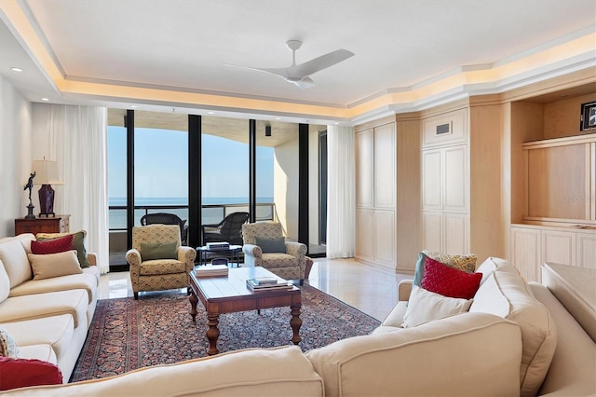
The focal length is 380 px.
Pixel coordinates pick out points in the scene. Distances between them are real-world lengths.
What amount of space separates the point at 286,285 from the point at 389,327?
46.1 inches

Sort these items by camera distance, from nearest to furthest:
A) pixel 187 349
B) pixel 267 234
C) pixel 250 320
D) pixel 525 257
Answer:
pixel 187 349 < pixel 250 320 < pixel 525 257 < pixel 267 234

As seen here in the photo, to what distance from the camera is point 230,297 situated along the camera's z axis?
9.85 ft

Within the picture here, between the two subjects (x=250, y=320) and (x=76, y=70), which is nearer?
(x=250, y=320)

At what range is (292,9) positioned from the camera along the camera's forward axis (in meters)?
3.31

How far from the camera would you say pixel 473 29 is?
374cm

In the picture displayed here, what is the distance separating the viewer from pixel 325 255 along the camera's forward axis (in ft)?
25.2

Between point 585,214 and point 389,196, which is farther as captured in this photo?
point 389,196

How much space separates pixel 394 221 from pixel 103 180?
4.70 m

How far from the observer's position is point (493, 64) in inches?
187

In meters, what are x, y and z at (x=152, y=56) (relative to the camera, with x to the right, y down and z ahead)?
(-1.70, -1.66, 4.40)

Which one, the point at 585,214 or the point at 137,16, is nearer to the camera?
the point at 137,16

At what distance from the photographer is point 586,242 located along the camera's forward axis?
4039mm

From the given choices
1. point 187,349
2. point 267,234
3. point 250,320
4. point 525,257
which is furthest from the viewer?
point 267,234

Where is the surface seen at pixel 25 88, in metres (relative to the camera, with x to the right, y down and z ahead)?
(-3.31, -1.34, 4.58)

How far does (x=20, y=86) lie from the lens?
4496mm

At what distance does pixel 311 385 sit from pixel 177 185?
630 cm

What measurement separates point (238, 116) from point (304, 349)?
14.7 ft

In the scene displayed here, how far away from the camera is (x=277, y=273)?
16.8 feet

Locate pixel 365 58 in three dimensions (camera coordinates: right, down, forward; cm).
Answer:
(81, -169, 454)

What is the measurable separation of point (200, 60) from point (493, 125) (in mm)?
3848

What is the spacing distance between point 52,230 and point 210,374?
471 cm

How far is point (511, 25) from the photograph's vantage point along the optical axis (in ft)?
12.0
